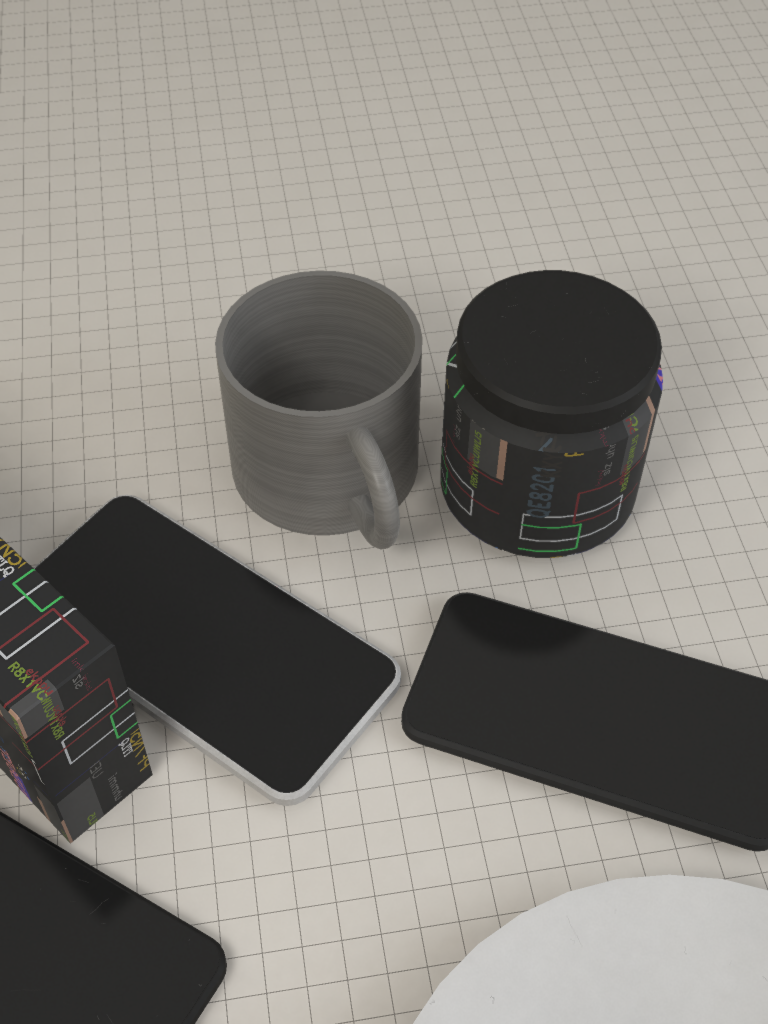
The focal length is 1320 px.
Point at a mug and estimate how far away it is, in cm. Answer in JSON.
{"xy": [322, 368], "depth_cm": 60.8}
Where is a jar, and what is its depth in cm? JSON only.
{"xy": [549, 412], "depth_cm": 49.3}
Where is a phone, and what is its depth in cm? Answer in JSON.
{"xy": [222, 648], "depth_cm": 52.7}
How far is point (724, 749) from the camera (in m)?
0.500
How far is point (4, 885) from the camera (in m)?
0.466
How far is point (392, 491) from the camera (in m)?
0.512
